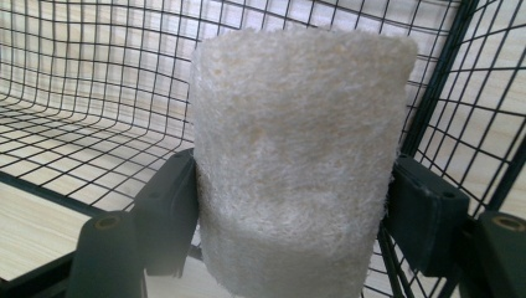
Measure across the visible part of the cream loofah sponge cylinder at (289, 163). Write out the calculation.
True size ≈ 5.3 cm
Edge pixels: (197, 163), (391, 163)
Apparent size = 391 - 197 = 194 px
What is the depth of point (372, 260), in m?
0.17
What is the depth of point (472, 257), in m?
0.06
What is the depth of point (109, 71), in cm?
18.8
